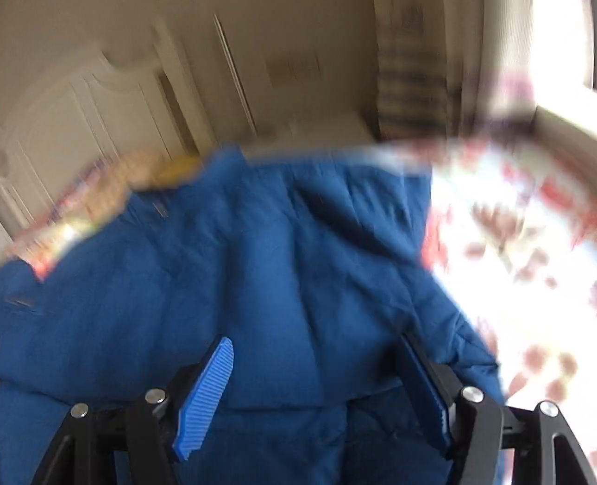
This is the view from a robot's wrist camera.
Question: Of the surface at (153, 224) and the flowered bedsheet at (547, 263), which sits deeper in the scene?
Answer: The surface at (153, 224)

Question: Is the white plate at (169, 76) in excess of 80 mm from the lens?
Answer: Can't see any white plate

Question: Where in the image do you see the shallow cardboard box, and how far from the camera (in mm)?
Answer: Not in the image

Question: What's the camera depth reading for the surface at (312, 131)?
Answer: 830 mm

